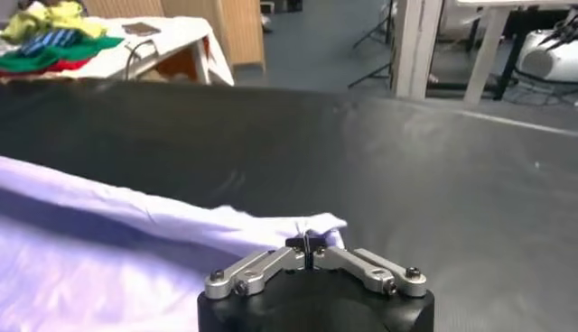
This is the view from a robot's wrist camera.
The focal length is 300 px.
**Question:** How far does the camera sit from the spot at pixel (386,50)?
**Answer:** 293.4 centimeters

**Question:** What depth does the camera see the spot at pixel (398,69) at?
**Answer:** 118.0 centimeters

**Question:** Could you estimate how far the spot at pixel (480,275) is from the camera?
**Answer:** 26.9 centimeters

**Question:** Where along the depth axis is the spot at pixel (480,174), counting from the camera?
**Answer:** 36.8 centimeters

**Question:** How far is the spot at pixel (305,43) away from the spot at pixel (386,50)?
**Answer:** 88.5 centimeters

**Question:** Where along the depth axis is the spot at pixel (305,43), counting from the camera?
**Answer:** 329.0 centimeters

